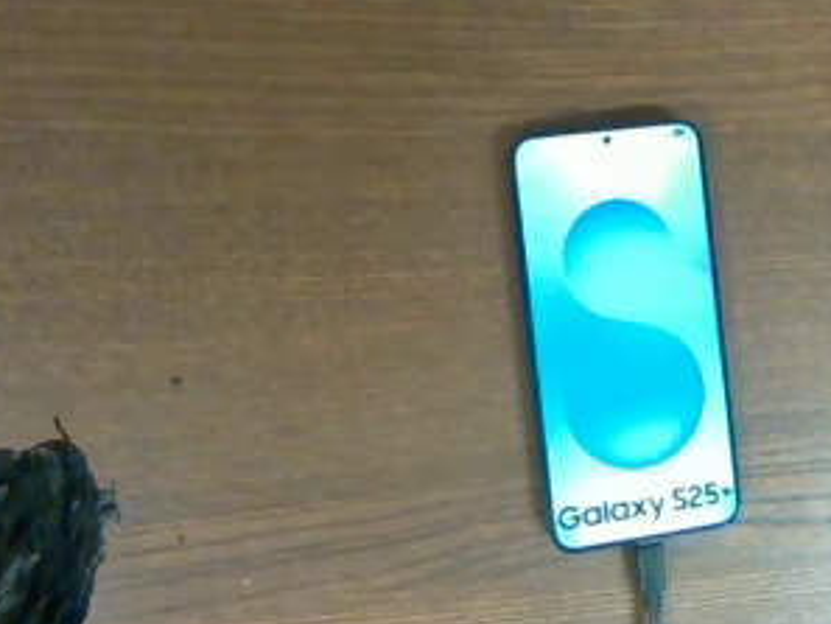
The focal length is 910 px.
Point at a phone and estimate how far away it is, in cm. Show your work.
Location: (611, 186)
Edges: (604, 130), (648, 536)
Span in the image = √((648 − 604)² + (536 − 130)²) = 408 px
Physical span ≈ 15.6 cm
Distance = focal length × physical span ÷ span in the image = 910 × 15.6 ÷ 408 = 34.8 cm
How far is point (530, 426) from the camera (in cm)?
34.8
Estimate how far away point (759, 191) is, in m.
0.369
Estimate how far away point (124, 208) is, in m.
0.325
